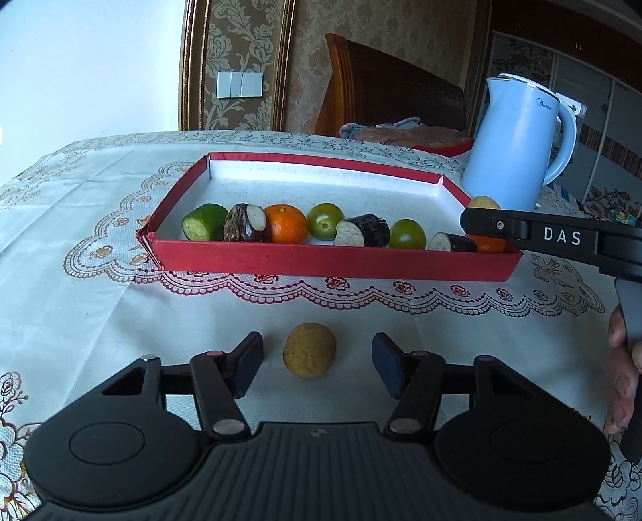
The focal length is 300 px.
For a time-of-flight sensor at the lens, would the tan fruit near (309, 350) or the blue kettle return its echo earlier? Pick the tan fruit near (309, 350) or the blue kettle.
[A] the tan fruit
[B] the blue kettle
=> [A]
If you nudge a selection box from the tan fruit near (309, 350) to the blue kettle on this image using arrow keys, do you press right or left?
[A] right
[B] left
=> [A]
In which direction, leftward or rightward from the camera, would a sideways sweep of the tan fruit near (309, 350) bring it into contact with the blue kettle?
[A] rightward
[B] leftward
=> [A]
